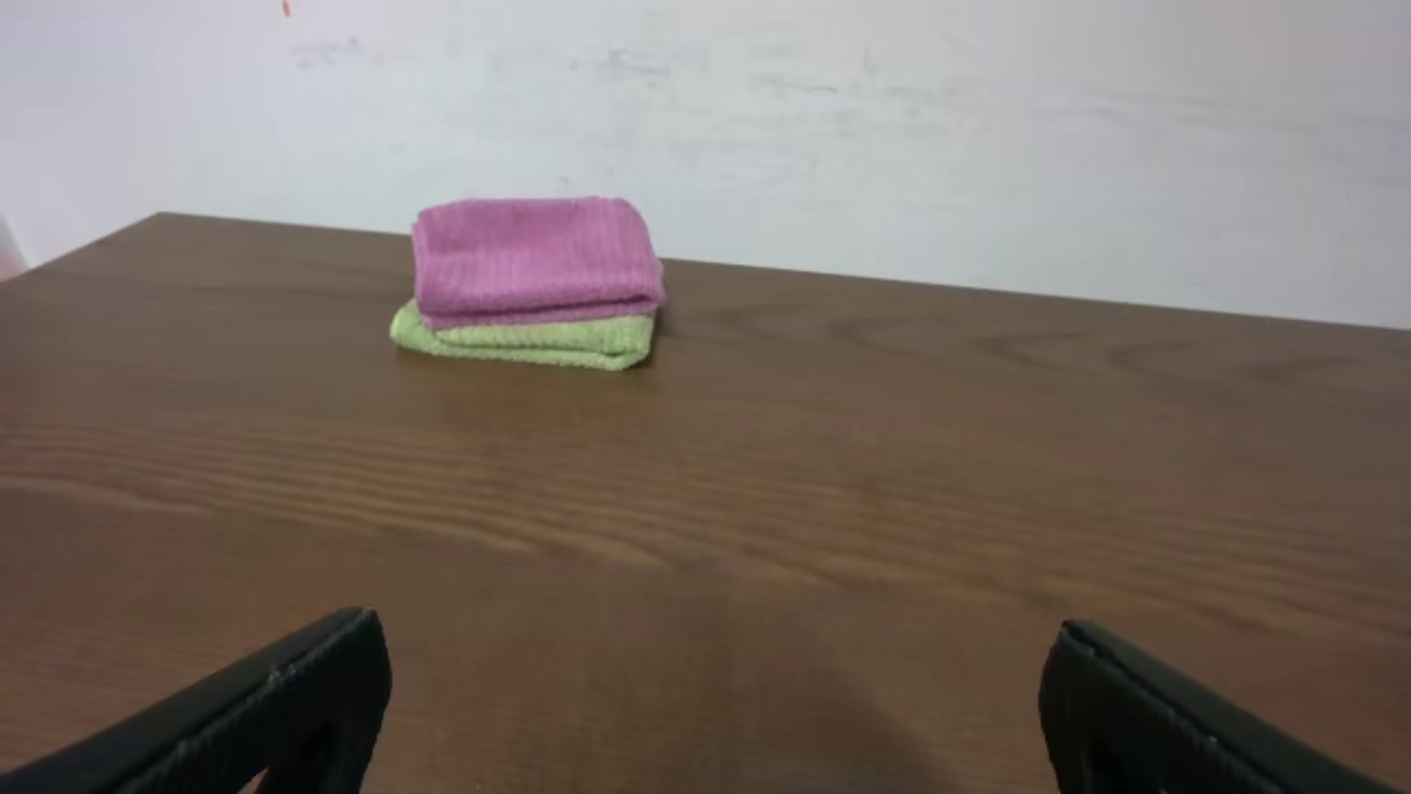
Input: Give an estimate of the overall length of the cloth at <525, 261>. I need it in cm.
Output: 15.0 centimetres end to end.
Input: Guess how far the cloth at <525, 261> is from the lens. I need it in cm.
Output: About 46.6 centimetres.
